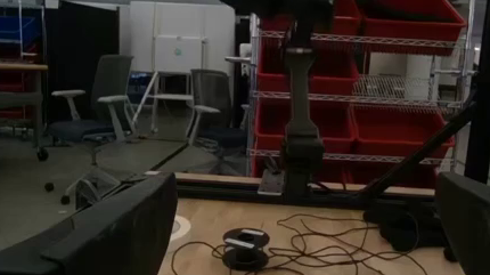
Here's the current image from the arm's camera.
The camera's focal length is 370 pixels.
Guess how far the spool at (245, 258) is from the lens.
51.0 cm
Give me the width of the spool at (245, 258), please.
5.6 cm
